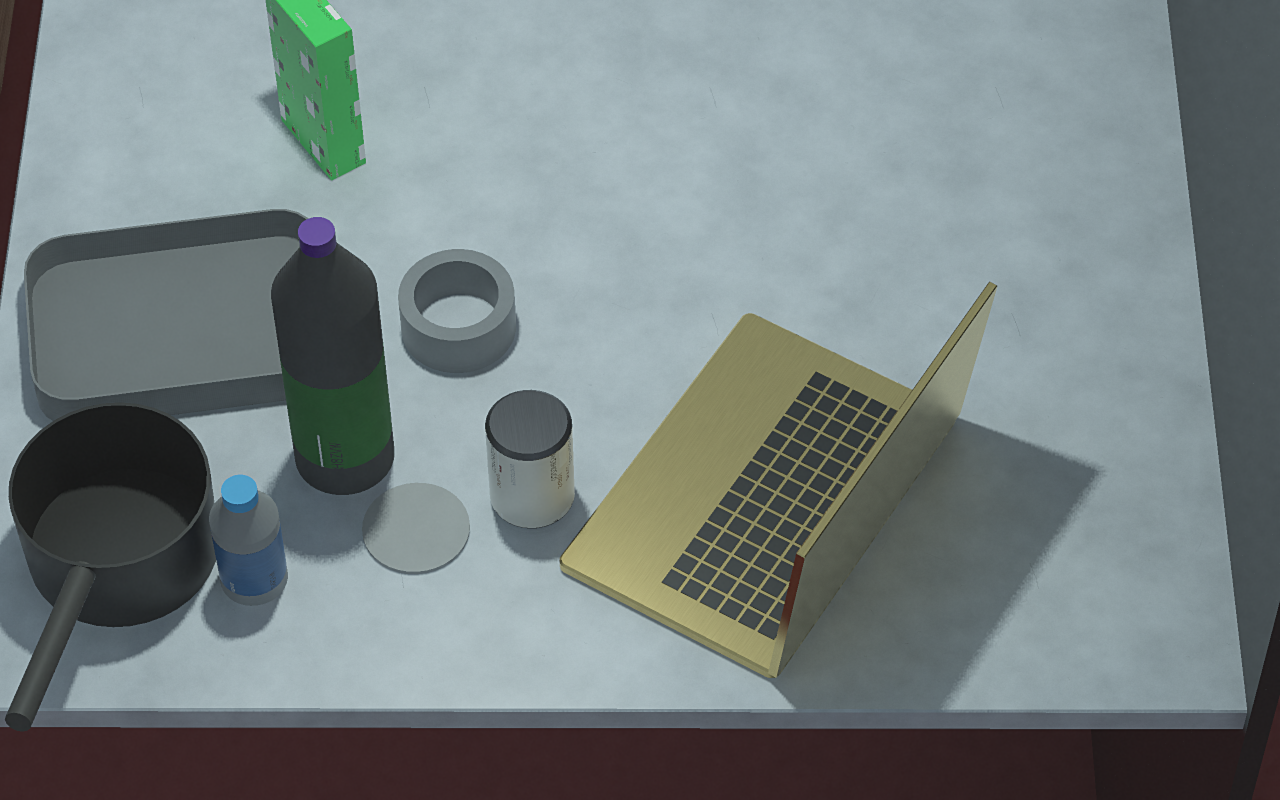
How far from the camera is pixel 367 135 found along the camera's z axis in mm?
3304

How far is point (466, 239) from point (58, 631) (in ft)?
1.952

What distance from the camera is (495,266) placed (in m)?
3.148

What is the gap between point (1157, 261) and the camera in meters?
3.209

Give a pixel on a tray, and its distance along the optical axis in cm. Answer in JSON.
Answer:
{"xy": [159, 314], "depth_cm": 317.5}

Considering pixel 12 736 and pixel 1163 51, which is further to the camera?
pixel 12 736

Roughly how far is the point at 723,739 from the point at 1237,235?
1.222 meters

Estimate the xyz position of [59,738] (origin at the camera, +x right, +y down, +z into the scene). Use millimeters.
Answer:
(-663, 387, 4005)

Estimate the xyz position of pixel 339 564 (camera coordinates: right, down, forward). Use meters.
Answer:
(-0.259, 0.142, 3.017)

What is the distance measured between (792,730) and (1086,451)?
1.005m

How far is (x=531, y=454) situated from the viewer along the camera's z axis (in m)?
2.950

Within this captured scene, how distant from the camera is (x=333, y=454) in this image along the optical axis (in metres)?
3.011

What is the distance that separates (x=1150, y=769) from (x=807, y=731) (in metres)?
0.589

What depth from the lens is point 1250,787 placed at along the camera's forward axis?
9.860ft

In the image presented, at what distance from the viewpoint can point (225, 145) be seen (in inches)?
129.84

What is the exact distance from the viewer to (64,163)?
328.6cm

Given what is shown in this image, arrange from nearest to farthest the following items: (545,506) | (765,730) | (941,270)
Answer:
(545,506) → (941,270) → (765,730)

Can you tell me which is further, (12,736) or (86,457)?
(12,736)

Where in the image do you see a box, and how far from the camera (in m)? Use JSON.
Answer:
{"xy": [317, 82], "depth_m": 3.165}
